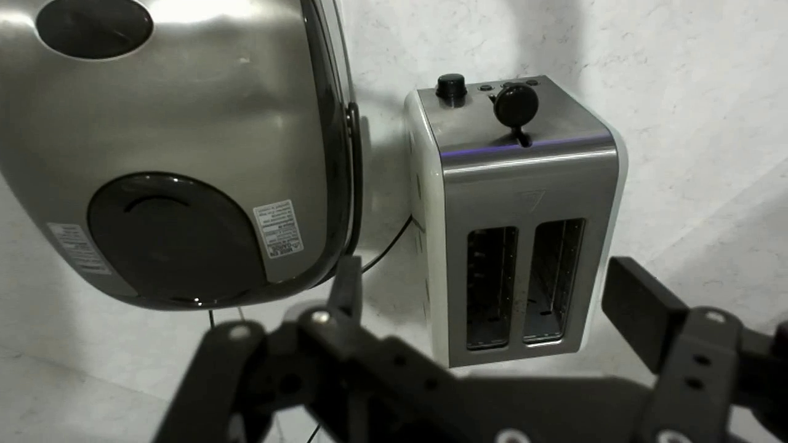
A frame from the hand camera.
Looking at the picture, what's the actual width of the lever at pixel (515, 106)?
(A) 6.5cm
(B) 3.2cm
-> (B)
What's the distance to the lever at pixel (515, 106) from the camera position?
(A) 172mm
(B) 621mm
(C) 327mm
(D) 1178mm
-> (C)
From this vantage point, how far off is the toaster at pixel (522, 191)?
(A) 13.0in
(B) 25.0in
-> (A)
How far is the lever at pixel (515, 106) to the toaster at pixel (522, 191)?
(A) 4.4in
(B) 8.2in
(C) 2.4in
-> (C)
